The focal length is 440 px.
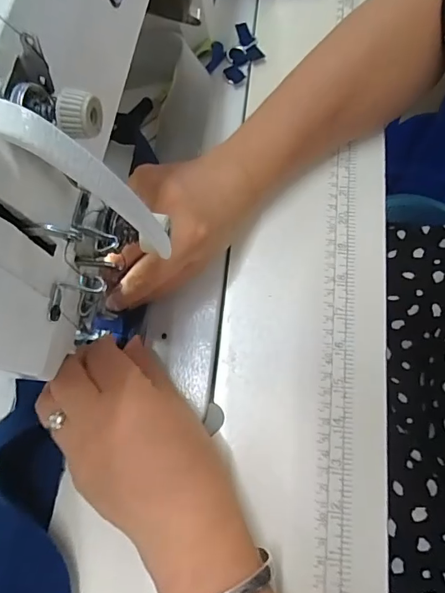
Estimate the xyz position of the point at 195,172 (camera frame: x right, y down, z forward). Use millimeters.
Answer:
(-18, -87, 305)

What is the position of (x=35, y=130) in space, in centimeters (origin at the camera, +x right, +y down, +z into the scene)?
(-4.6, -4.1, 11.0)

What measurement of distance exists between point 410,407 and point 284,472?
9.44 inches

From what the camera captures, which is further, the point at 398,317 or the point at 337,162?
the point at 398,317

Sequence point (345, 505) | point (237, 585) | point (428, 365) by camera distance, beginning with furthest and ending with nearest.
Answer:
point (428, 365) > point (345, 505) > point (237, 585)

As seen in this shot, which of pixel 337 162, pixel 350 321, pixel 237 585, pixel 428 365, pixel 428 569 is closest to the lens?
pixel 237 585

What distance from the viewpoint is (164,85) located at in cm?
39.1

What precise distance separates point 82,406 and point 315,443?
0.152 m

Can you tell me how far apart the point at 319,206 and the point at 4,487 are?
0.288 metres

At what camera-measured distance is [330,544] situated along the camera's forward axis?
0.285 metres

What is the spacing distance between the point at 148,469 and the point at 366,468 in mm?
227

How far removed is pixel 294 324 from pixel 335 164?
14.0 cm

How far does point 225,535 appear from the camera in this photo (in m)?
0.241

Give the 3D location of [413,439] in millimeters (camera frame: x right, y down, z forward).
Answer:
(198, 146, 454)

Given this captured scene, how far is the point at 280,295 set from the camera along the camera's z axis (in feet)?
1.076

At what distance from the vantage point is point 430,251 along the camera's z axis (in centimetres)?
48.7

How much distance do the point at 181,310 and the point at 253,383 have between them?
7.3 centimetres

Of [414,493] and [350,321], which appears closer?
[350,321]

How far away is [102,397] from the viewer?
0.251 meters

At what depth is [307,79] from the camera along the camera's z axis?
1.012 feet

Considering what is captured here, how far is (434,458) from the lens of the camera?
43.2 cm

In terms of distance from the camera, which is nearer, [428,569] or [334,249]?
[334,249]

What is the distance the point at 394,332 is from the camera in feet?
1.616
